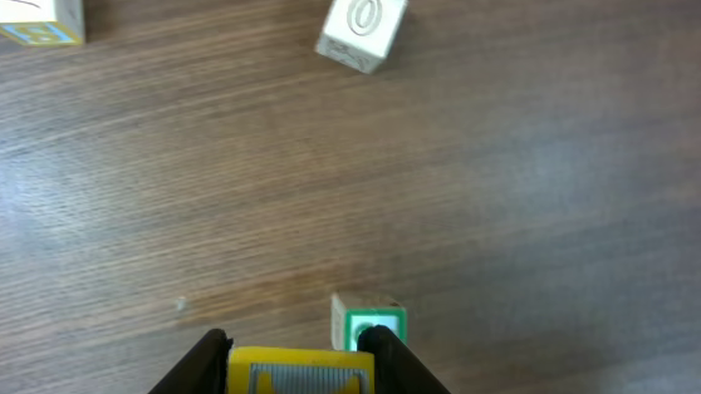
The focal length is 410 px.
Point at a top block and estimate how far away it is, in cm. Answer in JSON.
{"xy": [367, 10], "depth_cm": 18.1}
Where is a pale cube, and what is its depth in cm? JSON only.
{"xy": [32, 9], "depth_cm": 17.0}
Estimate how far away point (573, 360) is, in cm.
23.4
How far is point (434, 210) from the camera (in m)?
0.221
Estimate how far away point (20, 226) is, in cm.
20.3
